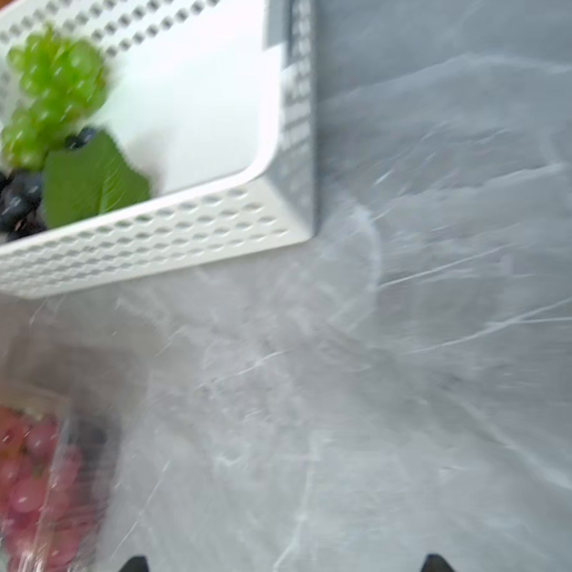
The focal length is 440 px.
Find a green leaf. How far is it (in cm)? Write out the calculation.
Pixel: (92, 183)
Edge pixels: (45, 190), (128, 164)
Apparent span = sqrt((128 - 45)^2 + (190 - 164)^2) = 87 px
Actual span: about 5.7 cm
Depth = focal length * actual span / apparent span = 440 * 5.7 / 87 = 28.8 cm
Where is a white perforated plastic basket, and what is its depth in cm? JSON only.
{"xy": [200, 24], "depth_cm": 35.1}
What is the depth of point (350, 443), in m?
0.237
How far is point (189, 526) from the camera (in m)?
0.269
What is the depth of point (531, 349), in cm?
21.0
